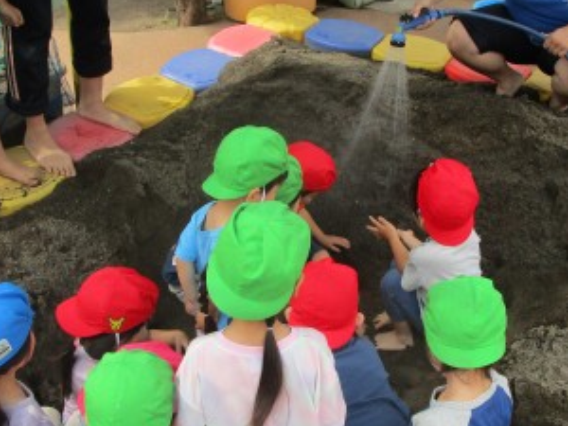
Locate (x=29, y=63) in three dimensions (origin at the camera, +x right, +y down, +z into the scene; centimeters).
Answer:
(-92, -54, 285)

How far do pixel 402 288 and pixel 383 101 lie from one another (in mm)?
1212

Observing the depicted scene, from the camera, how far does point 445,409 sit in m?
1.76

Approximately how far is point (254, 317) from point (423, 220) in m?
0.93

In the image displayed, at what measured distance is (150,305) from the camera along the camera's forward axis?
204 centimetres

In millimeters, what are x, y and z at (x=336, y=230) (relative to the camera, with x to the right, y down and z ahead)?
(218, 70, 3210)

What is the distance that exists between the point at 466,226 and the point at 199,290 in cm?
86

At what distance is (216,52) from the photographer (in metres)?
3.91

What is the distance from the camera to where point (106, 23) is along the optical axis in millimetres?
3167

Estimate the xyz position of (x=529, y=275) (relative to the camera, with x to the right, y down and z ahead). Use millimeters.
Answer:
(914, 233, 2852)

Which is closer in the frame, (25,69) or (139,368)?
(139,368)

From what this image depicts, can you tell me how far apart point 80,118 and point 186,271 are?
1.21 meters

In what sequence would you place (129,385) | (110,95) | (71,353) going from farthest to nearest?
(110,95) → (71,353) → (129,385)

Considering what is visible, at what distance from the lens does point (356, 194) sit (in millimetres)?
3257

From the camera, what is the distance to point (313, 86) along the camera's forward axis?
3.54 m

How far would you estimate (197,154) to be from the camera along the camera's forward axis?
3171mm

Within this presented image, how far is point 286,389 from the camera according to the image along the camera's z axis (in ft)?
5.38

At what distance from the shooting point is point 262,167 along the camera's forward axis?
7.01ft

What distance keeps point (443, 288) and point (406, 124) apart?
1752 mm

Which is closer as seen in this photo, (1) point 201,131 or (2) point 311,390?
(2) point 311,390

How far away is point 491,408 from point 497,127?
5.84 feet

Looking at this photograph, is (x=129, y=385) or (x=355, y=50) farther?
(x=355, y=50)

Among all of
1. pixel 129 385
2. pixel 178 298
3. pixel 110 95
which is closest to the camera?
pixel 129 385
